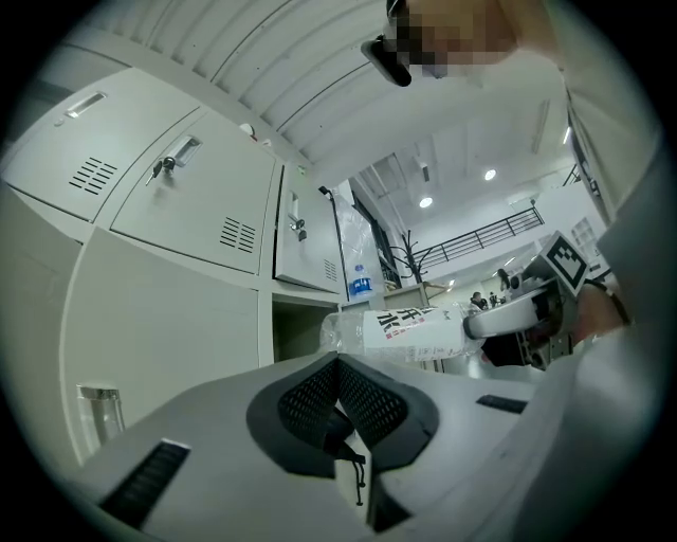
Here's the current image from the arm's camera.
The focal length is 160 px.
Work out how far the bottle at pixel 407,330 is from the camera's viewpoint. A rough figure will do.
about 15 centimetres
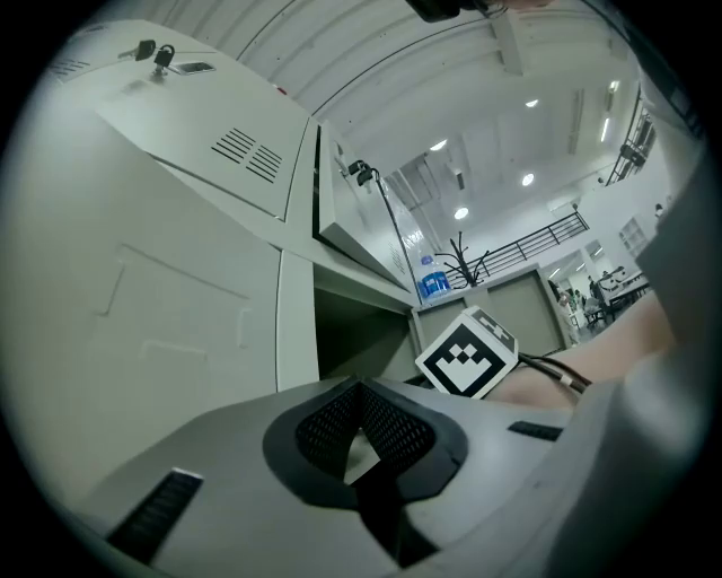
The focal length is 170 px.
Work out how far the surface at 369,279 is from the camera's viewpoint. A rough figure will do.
about 22 centimetres
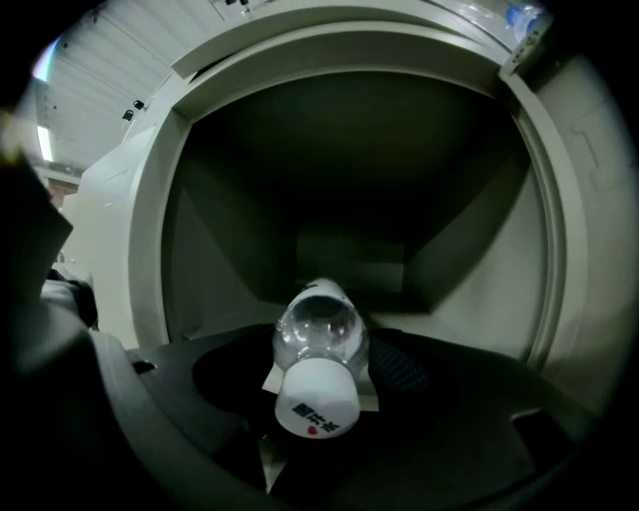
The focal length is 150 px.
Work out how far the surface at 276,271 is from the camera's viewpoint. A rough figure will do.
about 34 centimetres
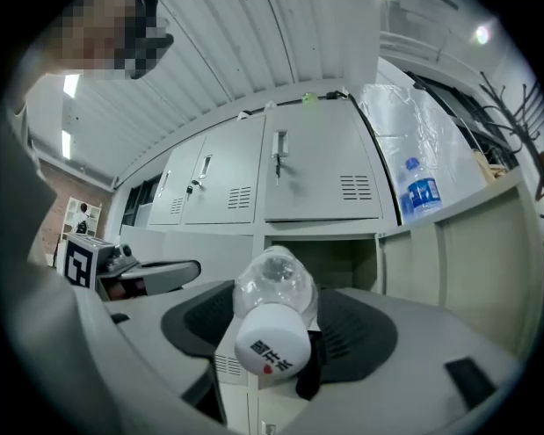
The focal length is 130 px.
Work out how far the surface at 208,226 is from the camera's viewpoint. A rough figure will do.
about 36 centimetres
